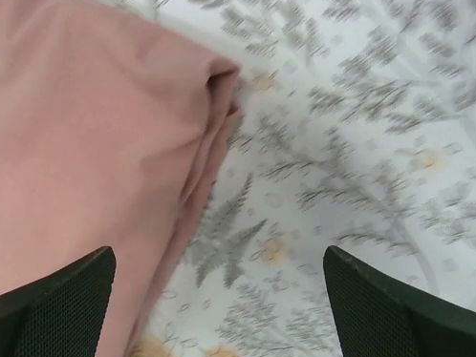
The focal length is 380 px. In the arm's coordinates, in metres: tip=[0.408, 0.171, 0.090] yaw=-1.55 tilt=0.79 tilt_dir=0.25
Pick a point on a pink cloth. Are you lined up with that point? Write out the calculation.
Pink cloth: pixel (75, 123)
Spot straight below the gripper: (248, 225)
Gap right in the picture ≈ -0.098 m
Gap up in the picture ≈ 0.060 m
Picture right, in the arm's axes = (cos(yaw), sin(yaw)) = (cos(-1.55), sin(-1.55)) = (0.021, -1.000)
Picture up, in the arm's axes = (-sin(yaw), cos(yaw)) = (1.000, 0.021)
Move = gap right × picture right + gap up × picture up = -0.098 × (0.021, -1.000) + 0.060 × (1.000, 0.021) = (0.058, 0.099) m
Target = tip + move = (0.408, 0.171) + (0.058, 0.099) = (0.466, 0.270) m
Distance to move = √(0.058² + 0.099²) = 0.115 m
Lined up (within 0.02 m)? 0.115 ≥ 0.02, so no
